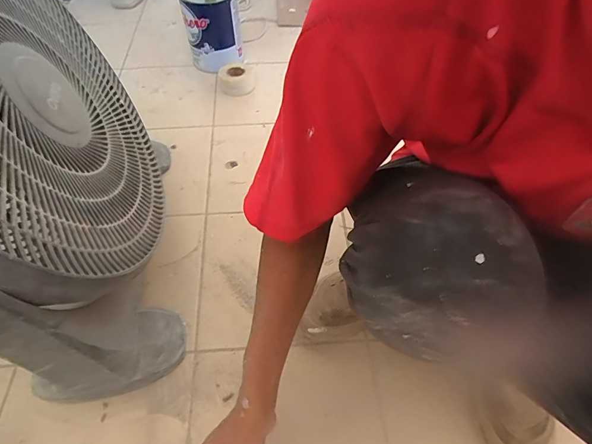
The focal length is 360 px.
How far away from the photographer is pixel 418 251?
0.215 metres

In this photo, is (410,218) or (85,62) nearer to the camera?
(410,218)

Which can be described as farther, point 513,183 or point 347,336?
point 347,336

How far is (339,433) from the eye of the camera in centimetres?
56.0

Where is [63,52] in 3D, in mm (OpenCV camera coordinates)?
(-364, -265, 559)

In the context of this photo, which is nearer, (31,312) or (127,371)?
(31,312)

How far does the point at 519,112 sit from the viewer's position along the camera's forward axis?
22.9 cm

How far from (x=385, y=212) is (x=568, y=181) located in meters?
0.129

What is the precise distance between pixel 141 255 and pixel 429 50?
1.571ft

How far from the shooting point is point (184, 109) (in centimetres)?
102.8

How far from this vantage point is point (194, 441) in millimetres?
540

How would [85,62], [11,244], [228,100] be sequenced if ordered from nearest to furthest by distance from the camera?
[11,244], [85,62], [228,100]

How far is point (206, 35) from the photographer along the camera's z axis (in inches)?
39.96

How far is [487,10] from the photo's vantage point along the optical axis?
0.187 meters

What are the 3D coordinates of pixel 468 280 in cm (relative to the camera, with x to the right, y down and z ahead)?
(9.6, 3.3, 20.3)

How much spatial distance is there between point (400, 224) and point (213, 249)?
22.32 inches

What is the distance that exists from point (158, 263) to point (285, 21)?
1020 mm

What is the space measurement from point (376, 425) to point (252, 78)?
92.8 cm

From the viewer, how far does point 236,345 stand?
63.6cm

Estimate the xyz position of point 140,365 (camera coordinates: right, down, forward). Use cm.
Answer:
(-25.0, 23.1, 57.1)

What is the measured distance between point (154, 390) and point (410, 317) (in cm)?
52.5

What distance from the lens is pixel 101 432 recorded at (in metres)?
0.549

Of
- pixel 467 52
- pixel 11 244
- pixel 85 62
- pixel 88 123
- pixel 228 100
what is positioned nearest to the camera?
pixel 467 52
